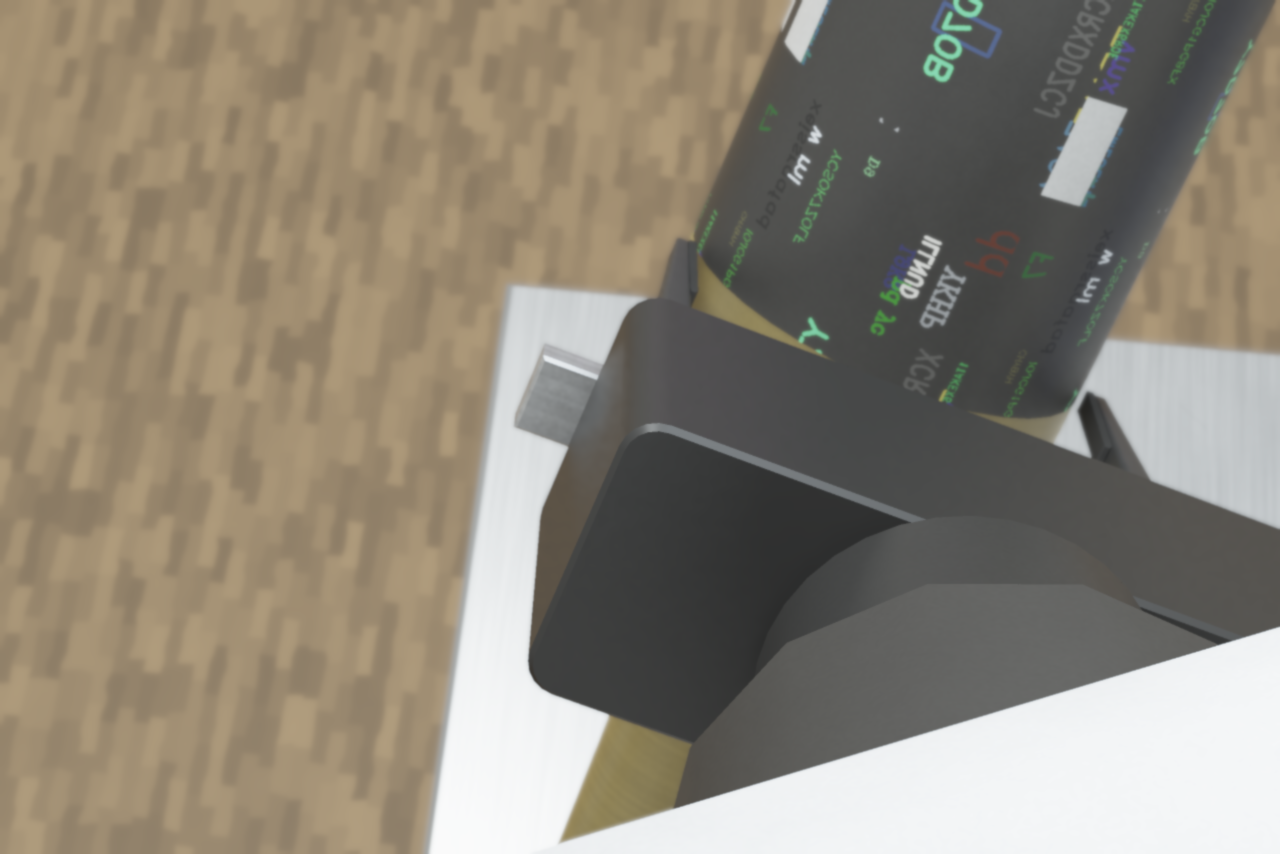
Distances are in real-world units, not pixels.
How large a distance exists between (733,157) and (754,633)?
139 millimetres

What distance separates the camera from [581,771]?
2.355 ft

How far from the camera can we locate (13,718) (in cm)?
159.1

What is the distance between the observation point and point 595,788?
58.0 centimetres

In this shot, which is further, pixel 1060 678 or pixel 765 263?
pixel 765 263

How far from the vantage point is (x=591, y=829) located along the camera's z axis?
0.58 m

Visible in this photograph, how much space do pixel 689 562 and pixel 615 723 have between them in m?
0.17

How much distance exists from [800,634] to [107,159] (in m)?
1.43

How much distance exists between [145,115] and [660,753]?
1.28 m

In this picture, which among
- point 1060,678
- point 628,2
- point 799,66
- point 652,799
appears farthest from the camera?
point 628,2

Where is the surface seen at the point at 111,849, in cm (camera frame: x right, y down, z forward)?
(-27.4, 21.9, 155.4)

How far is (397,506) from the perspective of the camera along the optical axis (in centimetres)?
165.7

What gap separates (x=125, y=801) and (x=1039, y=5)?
1.16m

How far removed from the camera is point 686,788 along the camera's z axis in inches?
14.23

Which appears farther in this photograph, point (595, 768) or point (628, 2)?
point (628, 2)

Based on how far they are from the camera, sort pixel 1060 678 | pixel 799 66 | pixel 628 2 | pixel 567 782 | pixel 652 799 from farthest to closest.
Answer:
pixel 628 2 → pixel 567 782 → pixel 652 799 → pixel 799 66 → pixel 1060 678

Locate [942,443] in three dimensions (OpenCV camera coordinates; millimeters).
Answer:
(44, 2, 434)

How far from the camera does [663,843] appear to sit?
298mm

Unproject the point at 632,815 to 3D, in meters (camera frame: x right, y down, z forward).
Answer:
(-0.001, 0.074, 0.574)

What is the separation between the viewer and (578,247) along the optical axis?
1744 millimetres

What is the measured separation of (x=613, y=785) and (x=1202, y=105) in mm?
173

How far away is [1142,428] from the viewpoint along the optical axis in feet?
2.52
